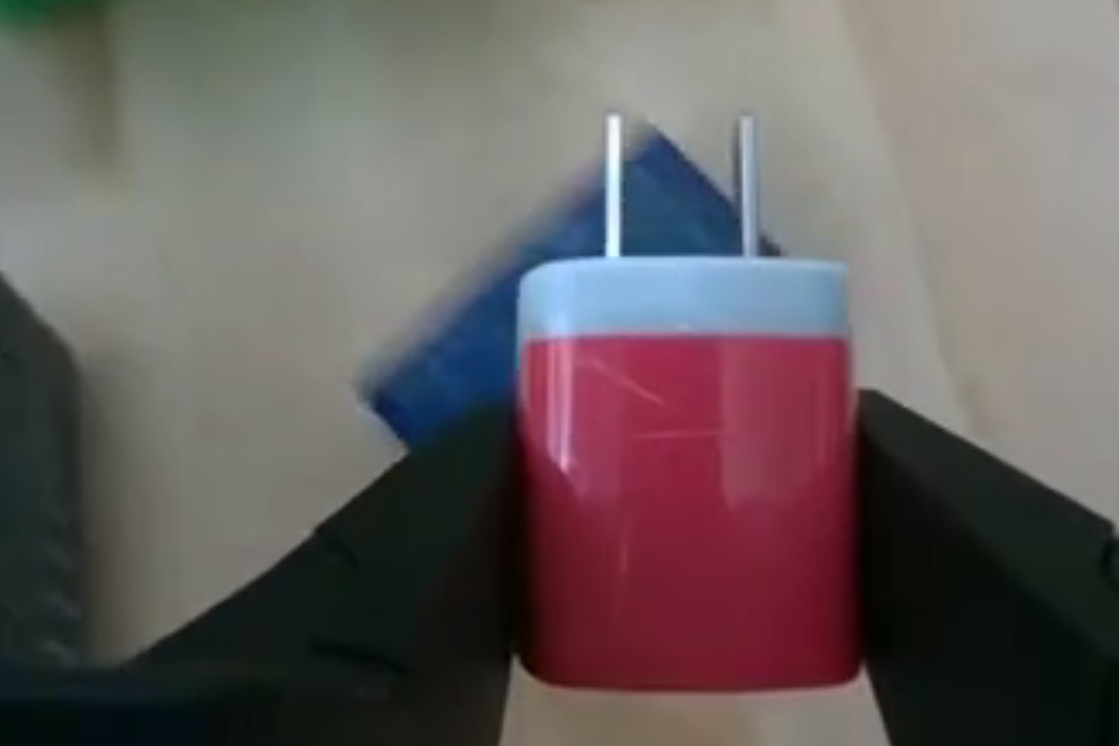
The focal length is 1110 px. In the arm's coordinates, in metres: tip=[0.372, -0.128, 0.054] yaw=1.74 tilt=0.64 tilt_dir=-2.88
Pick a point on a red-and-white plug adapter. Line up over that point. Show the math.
Red-and-white plug adapter: pixel (686, 456)
Going straight down, the gripper lands at: (687, 435)
Gap right in the picture ≈ -0.001 m
Gap up in the picture ≈ -0.005 m
Picture right, in the arm's axes = (cos(yaw), sin(yaw)) = (cos(1.74), sin(1.74)) = (-0.168, 0.986)
Picture up, in the arm's axes = (-sin(yaw), cos(yaw)) = (-0.986, -0.168)
Move = gap right × picture right + gap up × picture up = -0.001 × (-0.168, 0.986) + (-0.005) × (-0.986, -0.168) = (0.005, 0.000) m
Goal = tip + move = (0.372, -0.128) + (0.005, 0.000) = (0.377, -0.128) m
Length of the move = √(0.005² + 0.000²) = 0.005 m
Lined up before the move (within 0.02 m)? 0.005 < 0.02, so yes
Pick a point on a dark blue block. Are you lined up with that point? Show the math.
Dark blue block: pixel (655, 207)
Going straight down, the gripper lands at: (687, 435)
Gap right in the picture ≈ -0.003 m
Gap up in the picture ≈ 0.040 m
Picture right, in the arm's axes = (cos(yaw), sin(yaw)) = (cos(1.74), sin(1.74)) = (-0.168, 0.986)
Picture up, in the arm's axes = (-sin(yaw), cos(yaw)) = (-0.986, -0.168)
Move = gap right × picture right + gap up × picture up = -0.003 × (-0.168, 0.986) + 0.040 × (-0.986, -0.168) = (-0.039, -0.010) m
Goal = tip + move = (0.372, -0.128) + (-0.039, -0.010) = (0.333, -0.138) m
Length of the move = √((-0.039)² + (-0.010)²) = 0.040 m
Lined up (within 0.02 m)? 0.040 ≥ 0.02, so no
